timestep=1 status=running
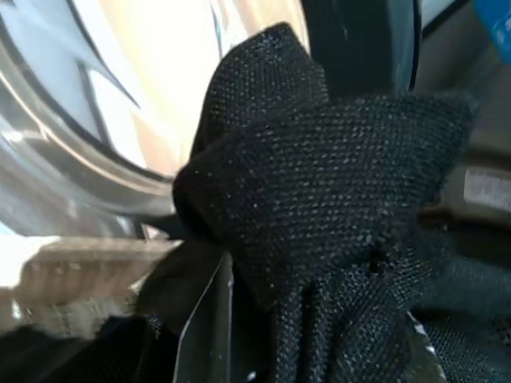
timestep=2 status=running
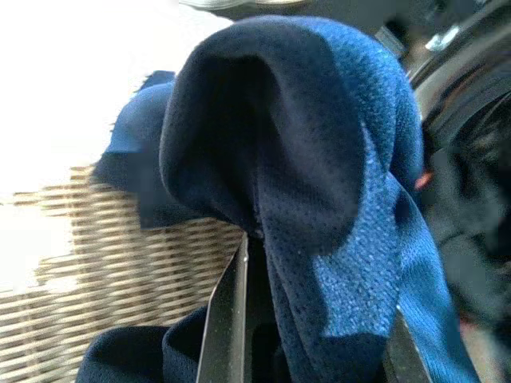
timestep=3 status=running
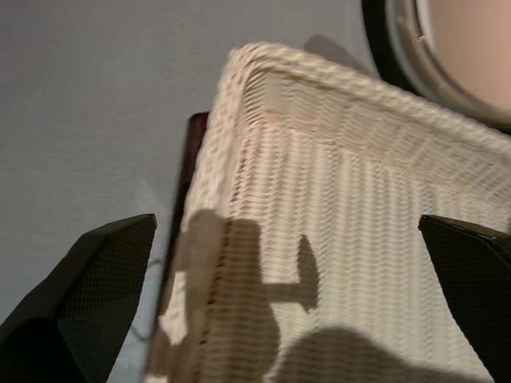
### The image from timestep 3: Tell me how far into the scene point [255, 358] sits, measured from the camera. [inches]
Point [255, 358] sits about 8.4 in away.

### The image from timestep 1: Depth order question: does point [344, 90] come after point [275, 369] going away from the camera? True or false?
True.

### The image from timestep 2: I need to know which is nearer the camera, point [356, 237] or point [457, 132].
The nearer one is point [356, 237].

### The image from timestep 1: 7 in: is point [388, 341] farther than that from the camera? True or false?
False.

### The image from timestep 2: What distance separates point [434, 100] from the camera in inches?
10.1 in, roughly.

